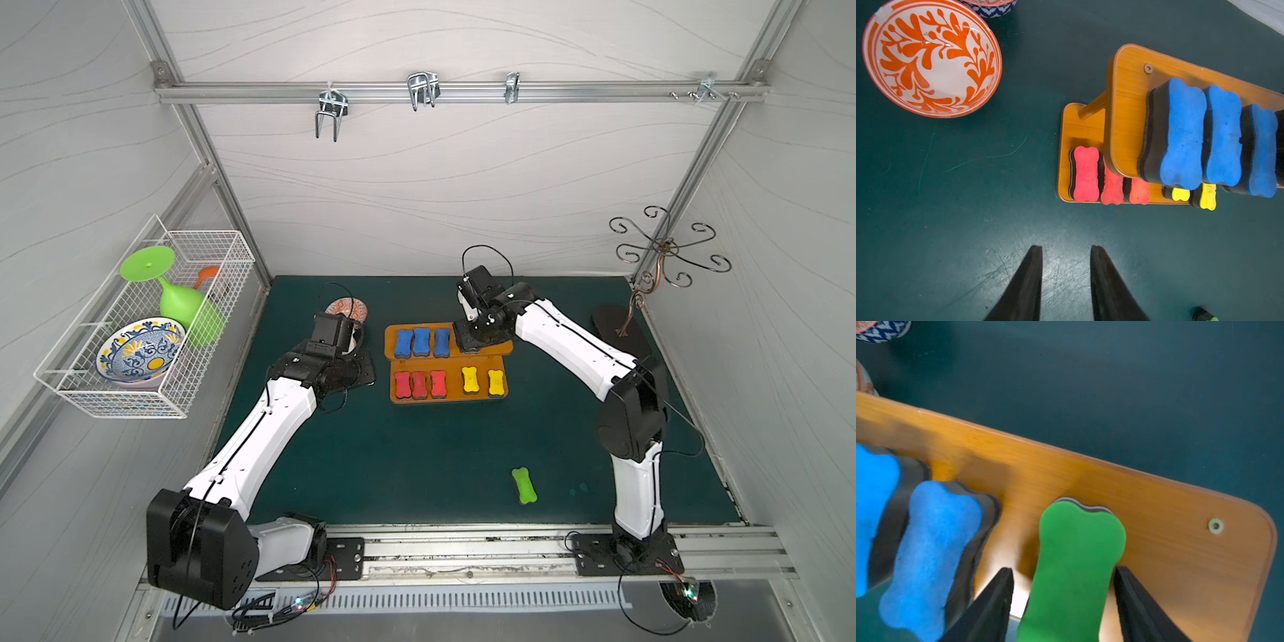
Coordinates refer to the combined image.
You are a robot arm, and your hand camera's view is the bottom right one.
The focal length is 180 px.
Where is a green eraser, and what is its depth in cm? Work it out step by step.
Position in the image: (1074, 543)
Edge pixels: (1036, 569), (1109, 584)
Span in the image = √((1109 - 1036)² + (584 - 569)²) = 75 px
Actual span ≈ 3.2 cm
Depth = focal length × actual span / span in the image = 180 × 3.2 / 75 = 7.7 cm
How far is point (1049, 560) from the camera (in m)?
0.081
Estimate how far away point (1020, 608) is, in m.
0.104
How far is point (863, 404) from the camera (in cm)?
11.2
